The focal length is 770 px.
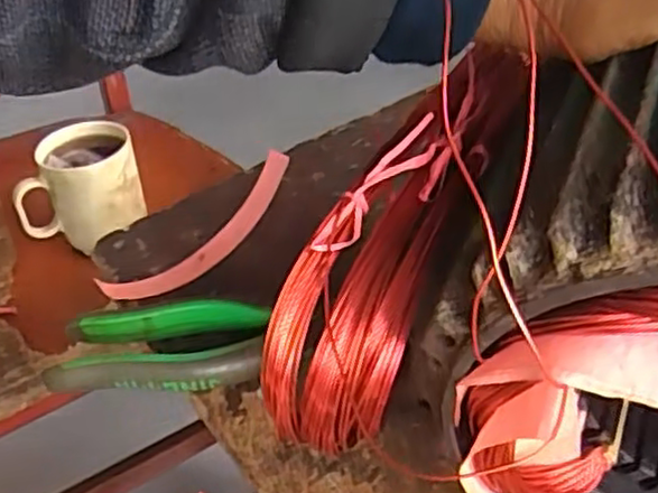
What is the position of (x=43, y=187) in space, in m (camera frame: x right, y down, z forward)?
(-0.252, -0.052, 0.671)

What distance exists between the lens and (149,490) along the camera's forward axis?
3.236 feet

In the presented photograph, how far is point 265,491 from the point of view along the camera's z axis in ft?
1.074

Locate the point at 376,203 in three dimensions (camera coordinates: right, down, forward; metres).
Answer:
(0.017, -0.015, 0.276)

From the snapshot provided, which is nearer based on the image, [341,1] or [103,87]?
[341,1]

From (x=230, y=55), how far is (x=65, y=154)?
1.547 ft

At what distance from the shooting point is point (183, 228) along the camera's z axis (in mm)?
469

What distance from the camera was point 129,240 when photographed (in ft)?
1.530

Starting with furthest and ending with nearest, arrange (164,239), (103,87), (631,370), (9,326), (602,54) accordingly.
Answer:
1. (103,87)
2. (9,326)
3. (164,239)
4. (602,54)
5. (631,370)

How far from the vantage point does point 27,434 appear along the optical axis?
1029mm

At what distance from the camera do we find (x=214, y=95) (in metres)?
1.663

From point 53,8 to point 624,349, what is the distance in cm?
20.4

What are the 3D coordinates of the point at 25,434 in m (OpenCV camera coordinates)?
(-0.410, 0.254, 1.028)

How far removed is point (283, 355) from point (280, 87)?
1425 mm

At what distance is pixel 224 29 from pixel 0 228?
600 mm

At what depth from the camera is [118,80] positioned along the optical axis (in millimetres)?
960

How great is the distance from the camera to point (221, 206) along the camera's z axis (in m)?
0.474

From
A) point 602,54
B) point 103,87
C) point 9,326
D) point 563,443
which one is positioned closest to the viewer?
point 602,54

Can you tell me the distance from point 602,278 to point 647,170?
1.25 inches

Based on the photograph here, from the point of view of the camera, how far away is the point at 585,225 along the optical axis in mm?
191

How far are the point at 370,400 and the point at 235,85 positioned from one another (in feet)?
4.761

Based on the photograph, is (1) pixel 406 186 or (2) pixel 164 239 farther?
(2) pixel 164 239

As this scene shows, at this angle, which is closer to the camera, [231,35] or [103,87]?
[231,35]
